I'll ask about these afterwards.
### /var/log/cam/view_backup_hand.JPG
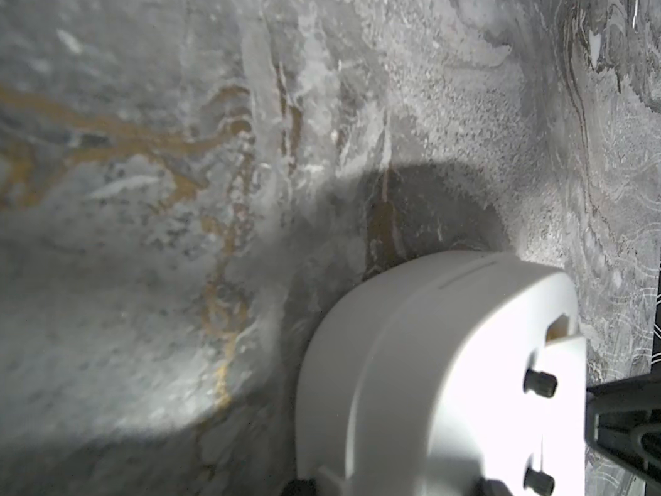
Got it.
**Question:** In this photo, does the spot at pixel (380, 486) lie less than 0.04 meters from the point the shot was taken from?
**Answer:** No.

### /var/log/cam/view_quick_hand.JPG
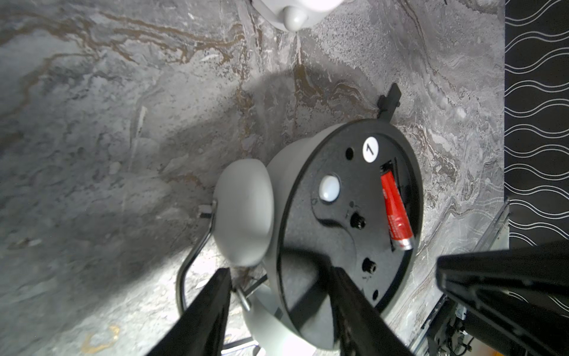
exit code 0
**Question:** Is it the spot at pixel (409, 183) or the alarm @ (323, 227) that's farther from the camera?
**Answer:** The spot at pixel (409, 183).

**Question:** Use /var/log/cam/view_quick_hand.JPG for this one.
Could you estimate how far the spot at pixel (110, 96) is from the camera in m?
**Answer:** ~0.084 meters.

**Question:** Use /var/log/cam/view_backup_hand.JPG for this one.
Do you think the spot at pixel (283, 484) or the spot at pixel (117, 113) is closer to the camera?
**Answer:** The spot at pixel (117, 113).

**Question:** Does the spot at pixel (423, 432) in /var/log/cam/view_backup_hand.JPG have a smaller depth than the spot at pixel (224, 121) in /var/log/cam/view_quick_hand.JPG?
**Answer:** Yes.

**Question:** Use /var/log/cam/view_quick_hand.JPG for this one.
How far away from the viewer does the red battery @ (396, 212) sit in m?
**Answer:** ~0.115 meters.

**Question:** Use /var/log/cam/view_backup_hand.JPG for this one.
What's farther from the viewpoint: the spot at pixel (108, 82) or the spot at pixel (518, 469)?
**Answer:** The spot at pixel (518, 469).

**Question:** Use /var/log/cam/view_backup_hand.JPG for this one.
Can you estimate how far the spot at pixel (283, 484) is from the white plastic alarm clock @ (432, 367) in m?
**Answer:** ~0.045 meters.

